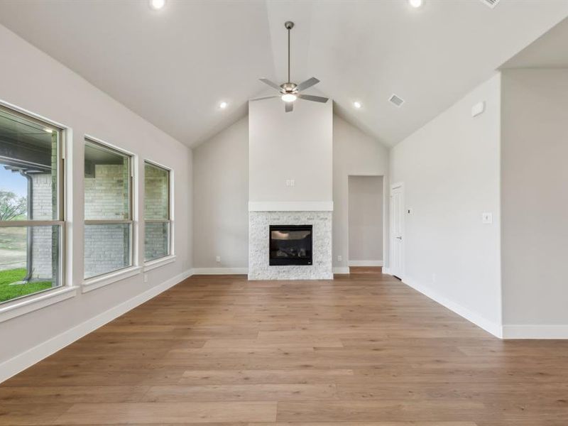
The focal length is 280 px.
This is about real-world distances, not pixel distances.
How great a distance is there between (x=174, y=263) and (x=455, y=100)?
5318 mm

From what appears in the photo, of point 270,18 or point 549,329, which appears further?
point 270,18

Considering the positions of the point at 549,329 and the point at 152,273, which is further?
the point at 152,273

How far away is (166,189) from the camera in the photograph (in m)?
5.50

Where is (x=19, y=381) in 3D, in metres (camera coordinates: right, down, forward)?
(-2.01, 1.28, 2.21)

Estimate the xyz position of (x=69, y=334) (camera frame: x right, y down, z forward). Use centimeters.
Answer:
(-212, 120, 285)

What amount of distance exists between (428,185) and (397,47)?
2.17 metres

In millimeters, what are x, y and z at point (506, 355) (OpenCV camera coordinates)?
(2025, 1293, 2517)

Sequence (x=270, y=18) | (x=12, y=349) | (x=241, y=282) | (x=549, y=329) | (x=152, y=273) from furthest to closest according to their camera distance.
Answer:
(x=241, y=282) > (x=152, y=273) > (x=270, y=18) > (x=549, y=329) > (x=12, y=349)

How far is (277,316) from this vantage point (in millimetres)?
3648

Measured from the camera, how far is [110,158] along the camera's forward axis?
3829 mm

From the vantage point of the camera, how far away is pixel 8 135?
250cm

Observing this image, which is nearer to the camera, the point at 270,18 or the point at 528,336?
the point at 528,336

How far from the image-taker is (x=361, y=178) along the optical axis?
23.3ft

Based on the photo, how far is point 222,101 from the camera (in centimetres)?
524

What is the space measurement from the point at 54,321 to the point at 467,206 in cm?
461

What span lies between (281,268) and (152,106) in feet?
12.1

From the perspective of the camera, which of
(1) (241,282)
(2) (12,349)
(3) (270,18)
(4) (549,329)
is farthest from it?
(1) (241,282)

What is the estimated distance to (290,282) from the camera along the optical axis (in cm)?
556

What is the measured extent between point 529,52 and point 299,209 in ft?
13.4

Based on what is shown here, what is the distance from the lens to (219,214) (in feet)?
21.2

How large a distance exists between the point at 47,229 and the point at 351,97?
488cm

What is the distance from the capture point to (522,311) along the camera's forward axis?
287 cm
